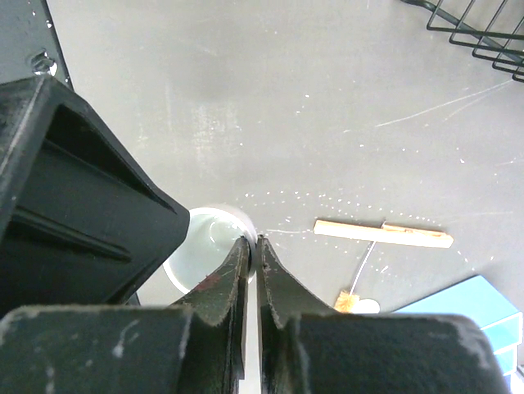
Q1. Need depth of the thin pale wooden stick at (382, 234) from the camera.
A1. 14.4 in

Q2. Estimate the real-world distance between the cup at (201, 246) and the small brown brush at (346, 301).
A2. 12.2 in

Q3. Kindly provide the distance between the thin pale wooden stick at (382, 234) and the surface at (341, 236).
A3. 1.8 in

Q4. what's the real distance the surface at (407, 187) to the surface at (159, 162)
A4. 10.5 in

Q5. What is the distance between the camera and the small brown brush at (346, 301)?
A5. 16.5 in

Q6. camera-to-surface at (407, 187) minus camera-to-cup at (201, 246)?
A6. 7.5 in

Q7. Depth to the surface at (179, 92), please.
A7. 10.4 in

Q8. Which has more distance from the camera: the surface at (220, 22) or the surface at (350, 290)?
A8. the surface at (350, 290)

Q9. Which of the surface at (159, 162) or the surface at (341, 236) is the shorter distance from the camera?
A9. the surface at (159, 162)

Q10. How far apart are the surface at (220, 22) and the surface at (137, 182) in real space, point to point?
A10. 7.8 in

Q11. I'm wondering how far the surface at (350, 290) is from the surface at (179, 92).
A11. 12.8 in

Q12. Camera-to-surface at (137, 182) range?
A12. 3.8 in

